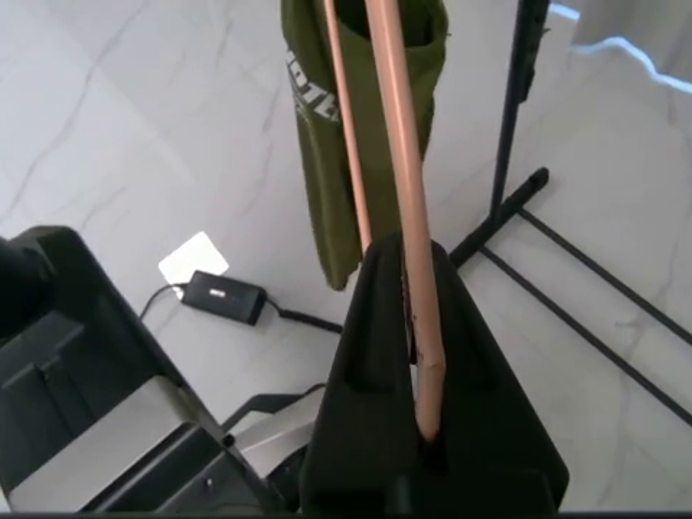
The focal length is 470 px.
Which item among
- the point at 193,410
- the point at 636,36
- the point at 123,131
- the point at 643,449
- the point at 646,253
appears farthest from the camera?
the point at 123,131

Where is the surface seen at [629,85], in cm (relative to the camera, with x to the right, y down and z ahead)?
(78.5, -48.2, 125.7)

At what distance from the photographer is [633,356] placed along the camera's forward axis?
100.2cm

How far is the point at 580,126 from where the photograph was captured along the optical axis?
1241 mm

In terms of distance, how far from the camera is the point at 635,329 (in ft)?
3.35

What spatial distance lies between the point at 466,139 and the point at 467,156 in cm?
5.7

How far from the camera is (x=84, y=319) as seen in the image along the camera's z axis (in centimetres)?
42.6

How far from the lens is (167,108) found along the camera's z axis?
60.19 inches

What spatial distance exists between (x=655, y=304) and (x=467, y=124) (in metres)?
0.67

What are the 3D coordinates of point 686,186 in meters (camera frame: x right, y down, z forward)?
(0.847, -0.181, 1.120)

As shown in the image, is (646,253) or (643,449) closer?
(643,449)

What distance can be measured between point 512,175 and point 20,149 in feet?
5.09

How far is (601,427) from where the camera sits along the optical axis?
964 mm

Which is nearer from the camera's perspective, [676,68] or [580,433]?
[580,433]

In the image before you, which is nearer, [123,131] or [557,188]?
[557,188]

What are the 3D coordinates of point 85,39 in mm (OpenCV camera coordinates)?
(-953, -806, 1727)

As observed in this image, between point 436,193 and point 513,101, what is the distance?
1.651ft

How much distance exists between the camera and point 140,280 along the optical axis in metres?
1.30

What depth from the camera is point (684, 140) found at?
116.6 centimetres

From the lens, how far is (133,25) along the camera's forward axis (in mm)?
1727

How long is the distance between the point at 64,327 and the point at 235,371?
764 mm

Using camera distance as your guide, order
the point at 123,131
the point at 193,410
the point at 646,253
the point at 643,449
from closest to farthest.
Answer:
the point at 193,410 < the point at 643,449 < the point at 646,253 < the point at 123,131

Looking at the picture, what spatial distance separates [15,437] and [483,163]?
1.16m
